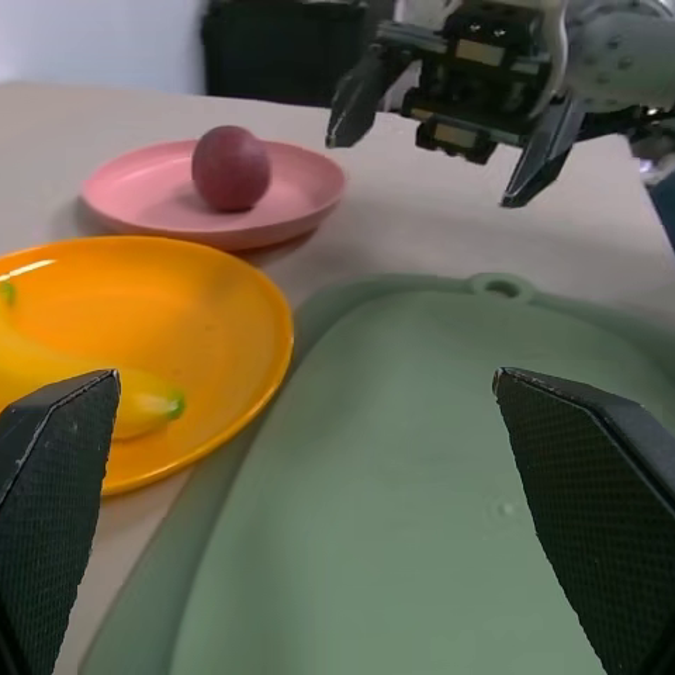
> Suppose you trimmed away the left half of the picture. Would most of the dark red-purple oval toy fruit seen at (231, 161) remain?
no
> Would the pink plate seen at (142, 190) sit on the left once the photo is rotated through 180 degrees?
no
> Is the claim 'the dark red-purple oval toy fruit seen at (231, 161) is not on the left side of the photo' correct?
no
